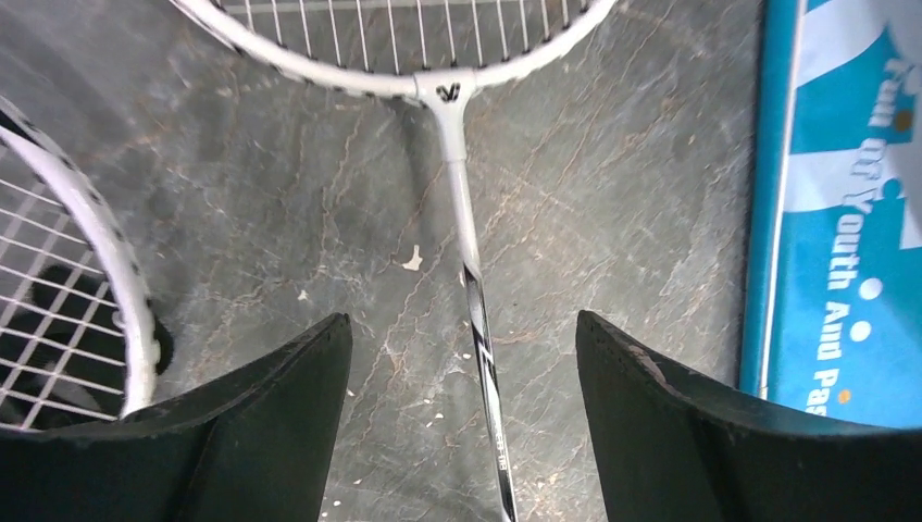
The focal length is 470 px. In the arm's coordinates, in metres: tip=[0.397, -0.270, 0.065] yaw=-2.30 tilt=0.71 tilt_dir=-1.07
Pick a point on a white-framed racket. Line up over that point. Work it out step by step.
White-framed racket: pixel (421, 51)
Spot straight below the gripper: (428, 279)
Gap right in the image ≈ -0.001 m
Gap up in the image ≈ 0.090 m
Image right, in the arm's axes = (cos(yaw), sin(yaw)) = (cos(-2.30), sin(-2.30)) = (-0.666, -0.746)
Image up, in the arm's axes = (-sin(yaw), cos(yaw)) = (0.746, -0.666)
Move = gap right · image right + gap up · image up = -0.001 · (-0.666, -0.746) + 0.090 · (0.746, -0.666) = (0.068, -0.059) m
Goal = tip + move = (0.397, -0.270) + (0.068, -0.059) = (0.465, -0.329) m
Distance to move = √(0.068² + (-0.059)²) = 0.090 m
Lined up before the move (within 0.02 m)? 0.090 ≥ 0.02, so no
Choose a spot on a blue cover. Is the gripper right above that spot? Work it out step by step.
Blue cover: pixel (834, 305)
Spot straight below the gripper: (428, 279)
Gap right in the image ≈ 0.214 m
Gap up in the image ≈ -0.026 m
Image right, in the arm's axes = (cos(yaw), sin(yaw)) = (cos(-2.30), sin(-2.30)) = (-0.666, -0.746)
Image up, in the arm's axes = (-sin(yaw), cos(yaw)) = (0.746, -0.666)
Move = gap right · image right + gap up · image up = 0.214 · (-0.666, -0.746) + (-0.026) · (0.746, -0.666) = (-0.162, -0.142) m
Goal = tip + move = (0.397, -0.270) + (-0.162, -0.142) = (0.235, -0.412) m
Distance to move = √((-0.162)² + (-0.142)²) = 0.215 m
Lined up (within 0.02 m)? 0.215 ≥ 0.02, so no
